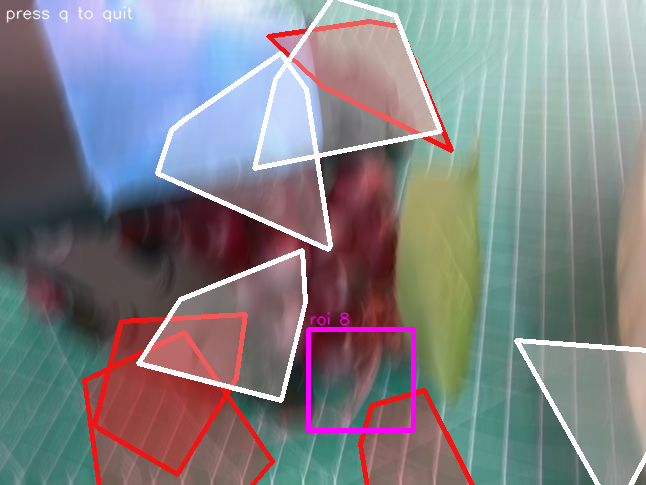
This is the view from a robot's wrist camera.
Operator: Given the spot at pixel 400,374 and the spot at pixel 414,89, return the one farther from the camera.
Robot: The spot at pixel 414,89.
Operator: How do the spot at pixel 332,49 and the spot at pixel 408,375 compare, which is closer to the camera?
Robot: The spot at pixel 408,375.
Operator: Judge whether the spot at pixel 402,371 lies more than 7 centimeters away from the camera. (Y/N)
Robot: Y.
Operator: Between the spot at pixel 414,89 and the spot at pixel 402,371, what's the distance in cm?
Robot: Approximately 15.3 centimeters.
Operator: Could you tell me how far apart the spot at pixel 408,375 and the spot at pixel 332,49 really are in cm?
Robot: Approximately 20.3 centimeters.
